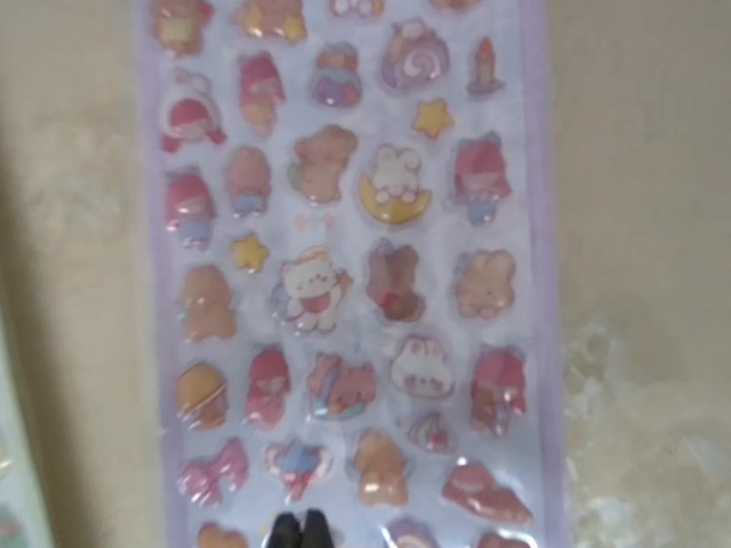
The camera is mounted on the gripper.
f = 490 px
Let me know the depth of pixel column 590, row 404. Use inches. around 4.9 in
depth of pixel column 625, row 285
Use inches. around 4.9 in
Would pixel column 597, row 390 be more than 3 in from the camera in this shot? yes
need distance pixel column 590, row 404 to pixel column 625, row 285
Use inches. around 1.1 in
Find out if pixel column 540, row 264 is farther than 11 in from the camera no
